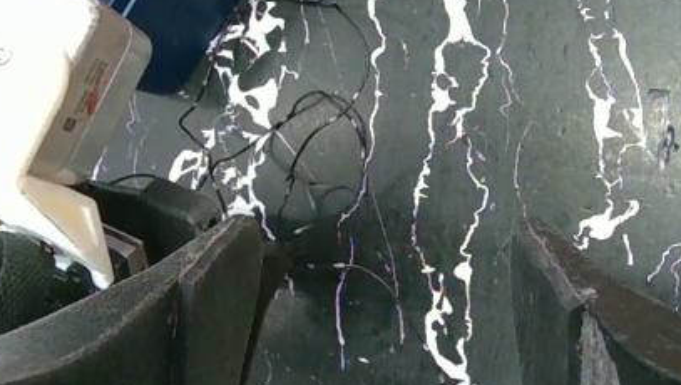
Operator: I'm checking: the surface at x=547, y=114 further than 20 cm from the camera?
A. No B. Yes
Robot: B
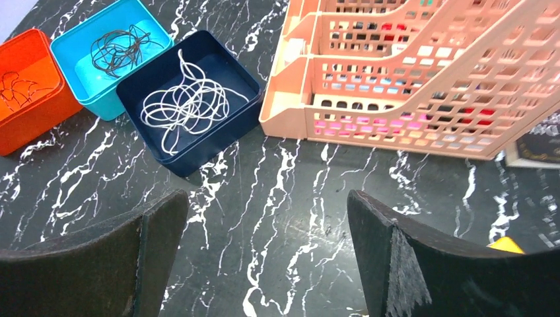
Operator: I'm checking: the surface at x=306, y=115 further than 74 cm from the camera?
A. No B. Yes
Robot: A
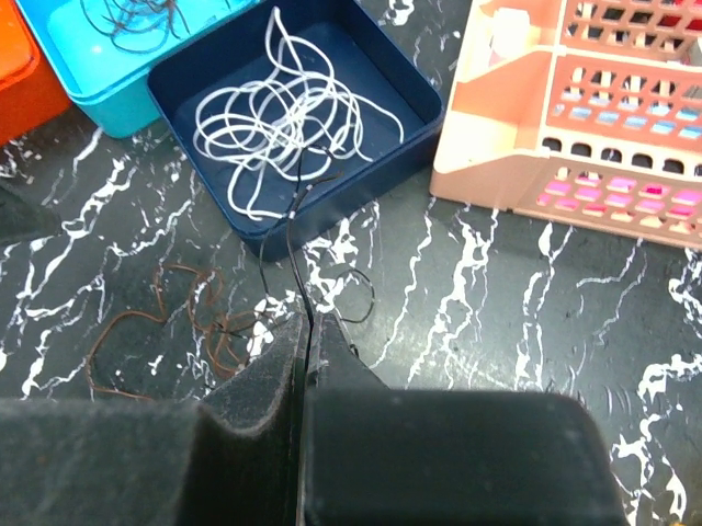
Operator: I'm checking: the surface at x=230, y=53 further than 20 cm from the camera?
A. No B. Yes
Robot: B
